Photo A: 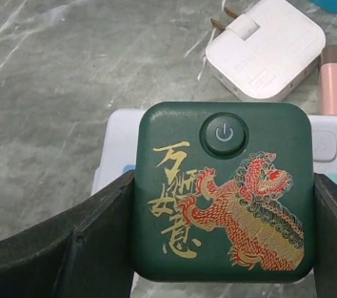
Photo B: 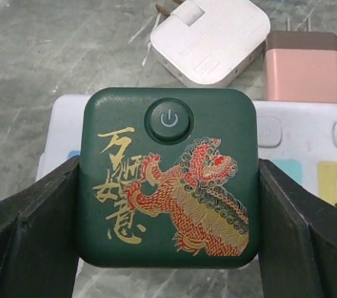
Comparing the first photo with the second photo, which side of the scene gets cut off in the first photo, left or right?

right

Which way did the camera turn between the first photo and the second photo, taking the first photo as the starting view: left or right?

right

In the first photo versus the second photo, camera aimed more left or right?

left

